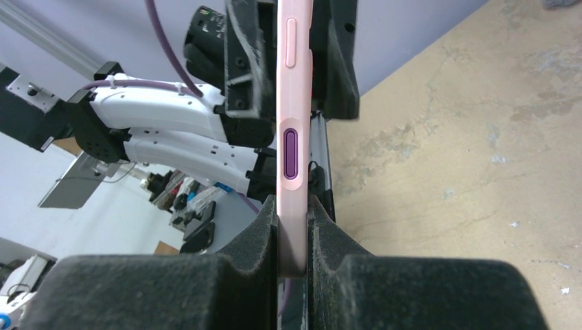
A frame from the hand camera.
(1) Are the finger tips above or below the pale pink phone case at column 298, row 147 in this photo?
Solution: Below
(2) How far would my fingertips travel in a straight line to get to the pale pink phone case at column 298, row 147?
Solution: About 53 mm
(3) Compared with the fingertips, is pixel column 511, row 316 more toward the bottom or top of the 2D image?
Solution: Bottom
